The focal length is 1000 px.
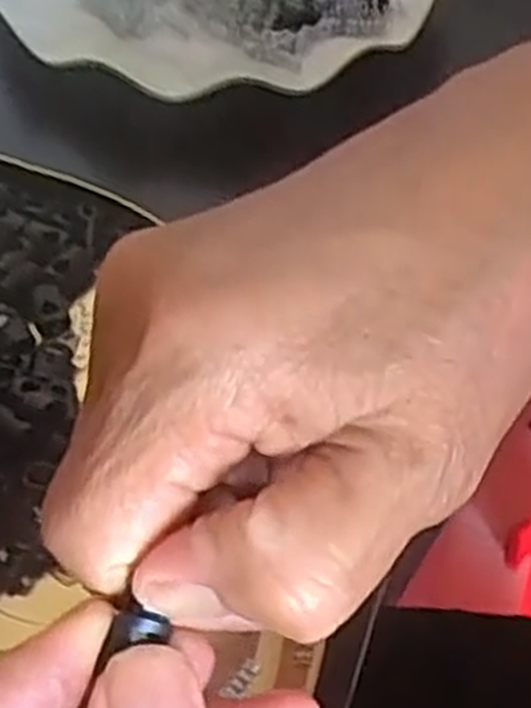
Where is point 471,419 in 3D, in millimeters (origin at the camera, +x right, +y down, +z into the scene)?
(35, 11, 166)

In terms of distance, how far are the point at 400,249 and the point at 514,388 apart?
0.033 metres

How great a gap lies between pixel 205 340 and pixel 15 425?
0.143 meters

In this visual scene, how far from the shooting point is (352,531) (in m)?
0.157

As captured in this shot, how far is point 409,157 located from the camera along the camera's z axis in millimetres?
178

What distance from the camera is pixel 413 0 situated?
39.3cm

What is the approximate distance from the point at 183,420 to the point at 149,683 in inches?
1.80

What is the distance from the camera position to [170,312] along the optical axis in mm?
161

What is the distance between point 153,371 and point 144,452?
0.014 m

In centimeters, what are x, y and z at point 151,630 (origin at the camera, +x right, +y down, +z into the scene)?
(-2.0, 4.8, 17.3)

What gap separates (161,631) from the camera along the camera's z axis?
174mm

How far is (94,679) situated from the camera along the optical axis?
169mm

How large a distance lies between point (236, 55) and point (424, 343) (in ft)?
0.868

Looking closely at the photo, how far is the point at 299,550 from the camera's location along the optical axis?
0.509 ft

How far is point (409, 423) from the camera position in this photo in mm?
161

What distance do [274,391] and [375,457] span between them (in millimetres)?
20

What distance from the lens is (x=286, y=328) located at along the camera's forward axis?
160 millimetres

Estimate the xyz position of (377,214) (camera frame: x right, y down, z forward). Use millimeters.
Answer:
(19, -23, 169)
